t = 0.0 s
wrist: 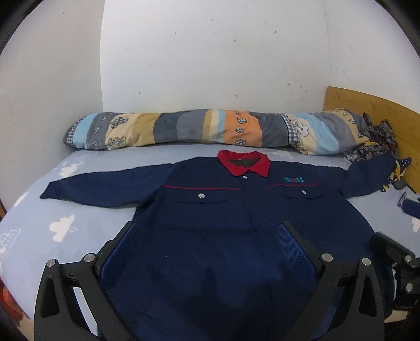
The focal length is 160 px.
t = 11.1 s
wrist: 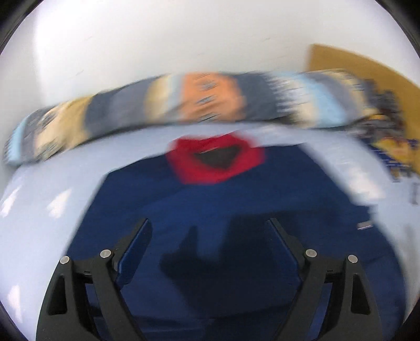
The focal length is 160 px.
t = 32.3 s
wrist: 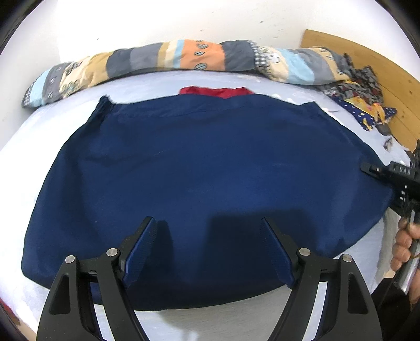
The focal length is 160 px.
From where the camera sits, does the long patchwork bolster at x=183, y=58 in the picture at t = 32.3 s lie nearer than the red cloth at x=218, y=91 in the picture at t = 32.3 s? no
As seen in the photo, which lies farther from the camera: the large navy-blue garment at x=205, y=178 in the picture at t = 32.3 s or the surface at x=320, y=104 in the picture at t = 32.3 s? the surface at x=320, y=104 in the picture at t = 32.3 s
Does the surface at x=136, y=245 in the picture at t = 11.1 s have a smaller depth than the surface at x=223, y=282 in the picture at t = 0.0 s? yes
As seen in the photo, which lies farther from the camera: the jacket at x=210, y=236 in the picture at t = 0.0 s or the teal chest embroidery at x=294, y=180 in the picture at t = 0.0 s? the teal chest embroidery
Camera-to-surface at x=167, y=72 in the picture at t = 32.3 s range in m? roughly 0.53 m
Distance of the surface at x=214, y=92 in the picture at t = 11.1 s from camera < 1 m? yes
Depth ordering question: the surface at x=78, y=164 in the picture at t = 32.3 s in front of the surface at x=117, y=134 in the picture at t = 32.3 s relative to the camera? yes
